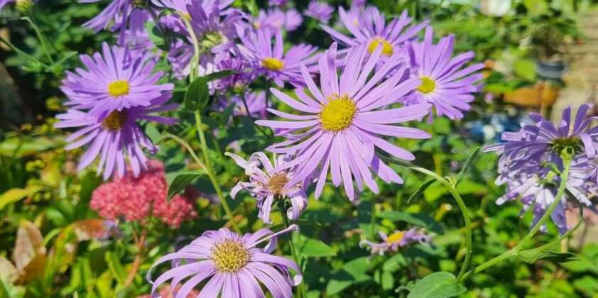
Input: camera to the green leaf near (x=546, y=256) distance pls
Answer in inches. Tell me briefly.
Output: 11.5 inches or so.
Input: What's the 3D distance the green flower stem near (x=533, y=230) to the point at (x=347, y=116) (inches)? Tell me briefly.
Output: Estimated: 3.1 inches.
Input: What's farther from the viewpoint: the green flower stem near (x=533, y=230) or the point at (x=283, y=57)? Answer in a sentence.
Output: I think the point at (x=283, y=57).
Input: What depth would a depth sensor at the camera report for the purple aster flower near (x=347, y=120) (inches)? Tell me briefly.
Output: Maybe 11.7 inches.
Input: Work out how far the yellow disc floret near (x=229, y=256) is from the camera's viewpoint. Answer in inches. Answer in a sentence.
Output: I'd estimate 11.6 inches.
